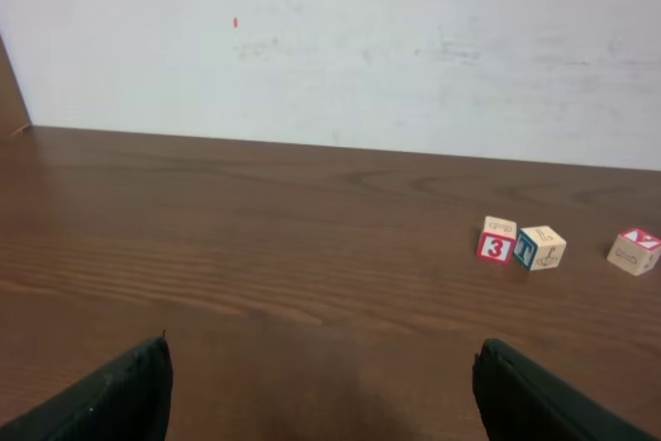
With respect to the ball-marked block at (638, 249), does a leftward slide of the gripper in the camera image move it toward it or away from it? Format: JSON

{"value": "away from it"}

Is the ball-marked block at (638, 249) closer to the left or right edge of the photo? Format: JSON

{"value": "right"}

